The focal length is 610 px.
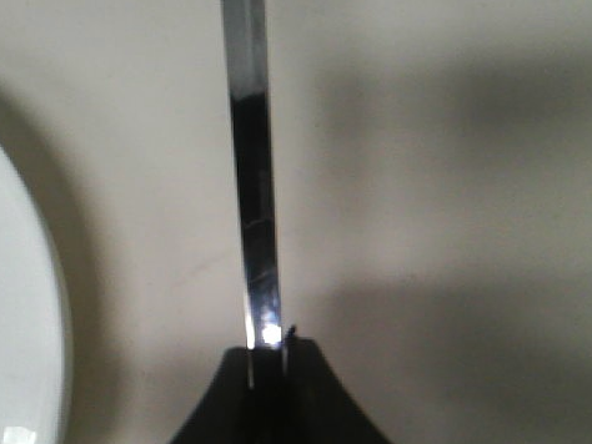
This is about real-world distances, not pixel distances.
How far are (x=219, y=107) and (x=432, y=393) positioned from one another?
9.2cm

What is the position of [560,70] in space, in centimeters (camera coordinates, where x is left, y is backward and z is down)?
(-6.5, -15.8, -3.8)

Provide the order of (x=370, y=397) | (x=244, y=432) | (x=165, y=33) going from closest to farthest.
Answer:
(x=244, y=432) < (x=370, y=397) < (x=165, y=33)

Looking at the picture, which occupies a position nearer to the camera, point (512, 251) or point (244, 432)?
point (244, 432)

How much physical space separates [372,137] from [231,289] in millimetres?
54

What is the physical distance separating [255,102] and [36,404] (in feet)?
0.376

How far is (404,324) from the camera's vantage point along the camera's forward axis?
15.4 cm

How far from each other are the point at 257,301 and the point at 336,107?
7.9 centimetres

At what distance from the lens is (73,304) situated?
16.6 cm

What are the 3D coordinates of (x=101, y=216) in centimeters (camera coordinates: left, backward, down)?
(5.4, -16.8, -0.2)

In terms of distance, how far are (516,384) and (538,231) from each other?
3.7cm

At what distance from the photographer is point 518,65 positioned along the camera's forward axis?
0.522 ft

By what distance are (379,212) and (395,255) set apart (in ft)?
0.038

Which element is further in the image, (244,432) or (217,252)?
(217,252)

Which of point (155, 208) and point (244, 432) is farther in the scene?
point (155, 208)

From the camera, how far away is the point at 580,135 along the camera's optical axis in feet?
0.508

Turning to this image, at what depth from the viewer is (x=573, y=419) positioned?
146 mm

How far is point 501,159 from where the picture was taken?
6.17 inches

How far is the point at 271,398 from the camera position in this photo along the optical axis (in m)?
0.102

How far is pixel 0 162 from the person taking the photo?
15.5cm

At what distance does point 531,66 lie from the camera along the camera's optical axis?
159 mm

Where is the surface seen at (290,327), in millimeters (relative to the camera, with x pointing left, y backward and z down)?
(1, -157, 27)

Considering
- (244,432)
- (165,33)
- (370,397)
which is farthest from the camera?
(165,33)
